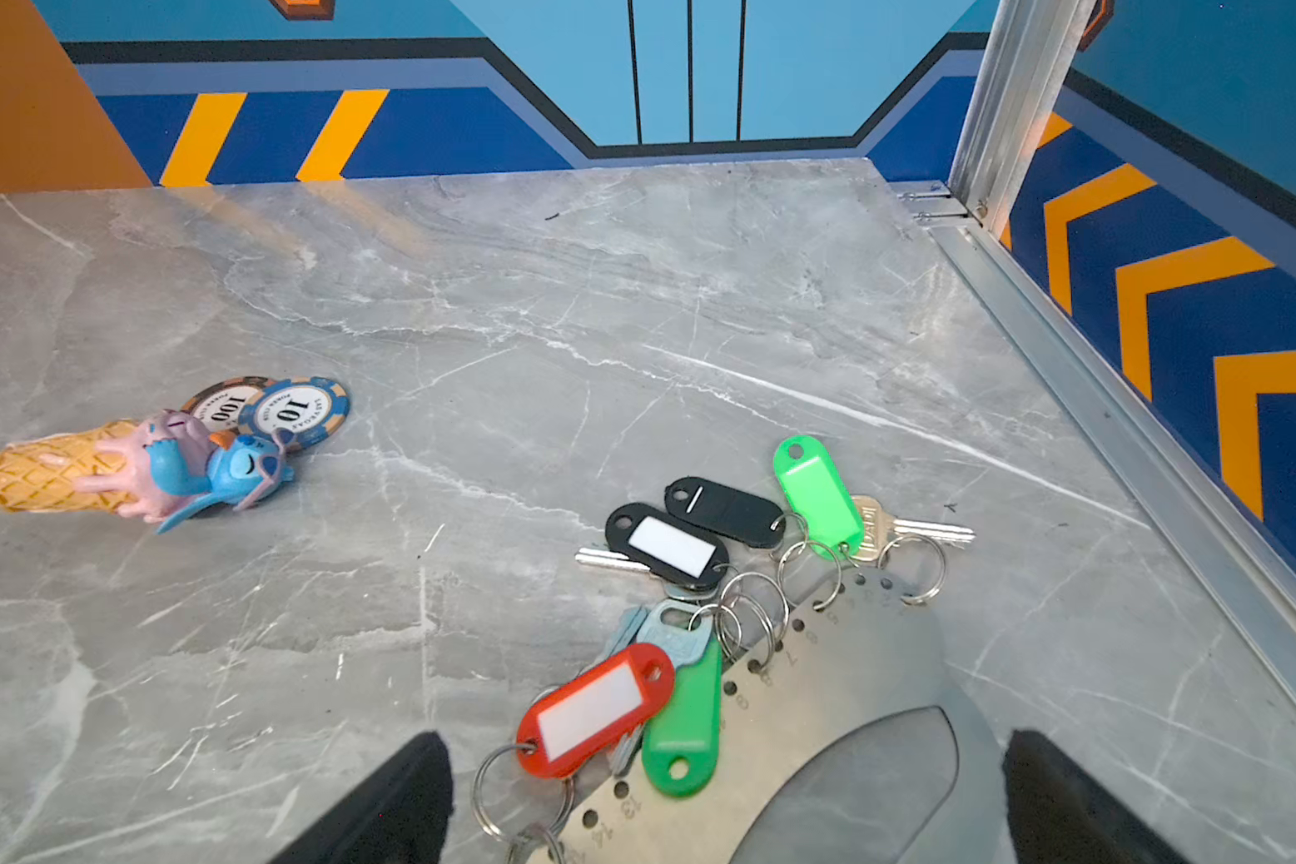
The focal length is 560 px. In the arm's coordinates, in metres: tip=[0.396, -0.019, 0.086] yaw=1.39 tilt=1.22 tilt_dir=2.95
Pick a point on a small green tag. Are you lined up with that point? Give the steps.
Small green tag: at (686, 727)
Where the gripper would land if lowered straight down: (712, 849)
Offset right in the picture ≈ -0.008 m
Offset up in the picture ≈ 0.027 m
Picture right, in the arm's axes = (cos(yaw), sin(yaw)) = (cos(1.39), sin(1.39)) = (0.180, 0.984)
Picture up, in the arm's axes = (-sin(yaw), cos(yaw)) = (-0.984, 0.180)
Move = offset right × picture right + offset up × picture up = -0.008 × (0.180, 0.984) + 0.027 × (-0.984, 0.180) = (-0.028, -0.003) m
Target = tip + move = (0.396, -0.019) + (-0.028, -0.003) = (0.368, -0.022) m
Length of the move = √((-0.028)² + (-0.003)²) = 0.028 m
Lined up (within 0.02 m)? 0.028 ≥ 0.02, so no
